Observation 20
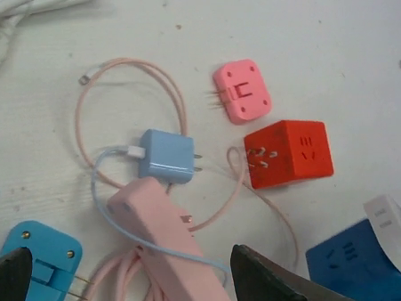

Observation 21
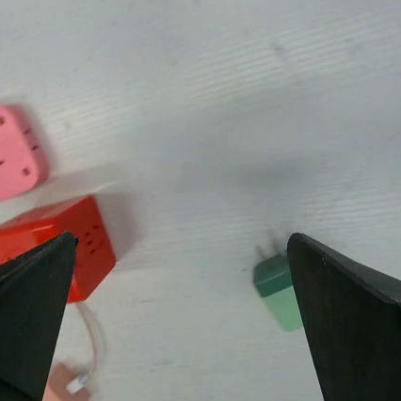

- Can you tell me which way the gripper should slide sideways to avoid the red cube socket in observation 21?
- right
